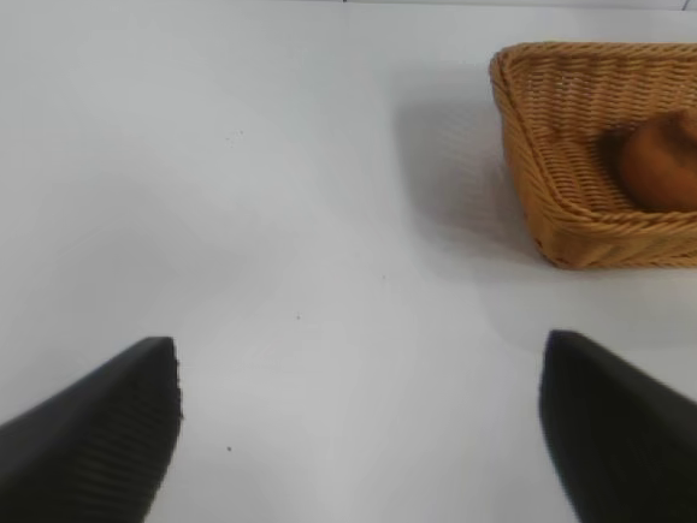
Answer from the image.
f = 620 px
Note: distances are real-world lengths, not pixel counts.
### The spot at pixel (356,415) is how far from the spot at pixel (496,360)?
approximately 101 millimetres

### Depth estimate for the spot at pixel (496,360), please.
approximately 413 millimetres

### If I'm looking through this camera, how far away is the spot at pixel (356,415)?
approximately 385 millimetres

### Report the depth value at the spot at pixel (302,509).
approximately 351 millimetres

